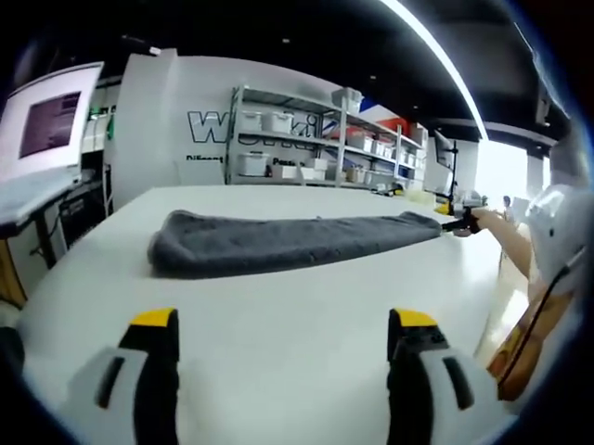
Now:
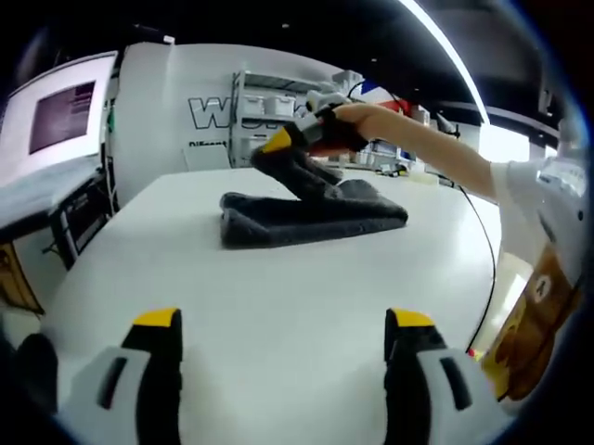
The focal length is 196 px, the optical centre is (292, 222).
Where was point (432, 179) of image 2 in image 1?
[429, 198]
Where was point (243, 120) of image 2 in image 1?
[240, 136]
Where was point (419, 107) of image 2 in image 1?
[417, 124]
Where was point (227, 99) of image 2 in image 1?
[226, 114]
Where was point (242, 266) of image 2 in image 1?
[197, 293]
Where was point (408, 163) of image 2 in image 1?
[406, 182]
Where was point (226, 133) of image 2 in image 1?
[224, 148]
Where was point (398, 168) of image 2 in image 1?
[394, 187]
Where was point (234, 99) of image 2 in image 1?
[232, 114]
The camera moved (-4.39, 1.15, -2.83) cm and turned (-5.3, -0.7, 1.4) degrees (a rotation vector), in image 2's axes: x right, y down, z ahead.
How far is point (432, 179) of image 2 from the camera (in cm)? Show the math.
Match in image 1: (429, 198)
Lens distortion: too large to triangulate
Depth: about 131.1 cm
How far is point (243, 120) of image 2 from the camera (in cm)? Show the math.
Match in image 1: (240, 136)
Lens distortion: too large to triangulate
Depth: about 235.5 cm
